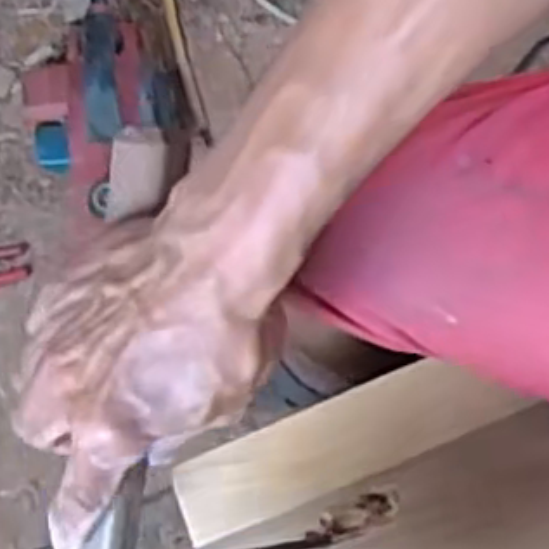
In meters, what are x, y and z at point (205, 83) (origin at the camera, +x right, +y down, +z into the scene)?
(-0.078, -0.215, 1.252)

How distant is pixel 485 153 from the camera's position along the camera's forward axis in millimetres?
493

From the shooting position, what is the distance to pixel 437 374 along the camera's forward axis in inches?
20.92

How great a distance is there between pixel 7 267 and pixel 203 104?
277mm

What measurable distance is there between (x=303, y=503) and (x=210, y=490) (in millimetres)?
43

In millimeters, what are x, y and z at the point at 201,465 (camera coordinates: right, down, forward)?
(-33, 87, 529)

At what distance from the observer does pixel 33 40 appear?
4.121 feet

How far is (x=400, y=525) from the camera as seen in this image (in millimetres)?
522

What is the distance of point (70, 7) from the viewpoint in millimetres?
1272

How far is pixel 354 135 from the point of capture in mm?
392

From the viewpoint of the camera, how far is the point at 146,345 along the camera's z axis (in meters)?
0.44

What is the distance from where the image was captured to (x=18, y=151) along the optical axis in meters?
1.23

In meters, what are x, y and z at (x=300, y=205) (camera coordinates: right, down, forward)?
(0.010, -0.026, 0.408)
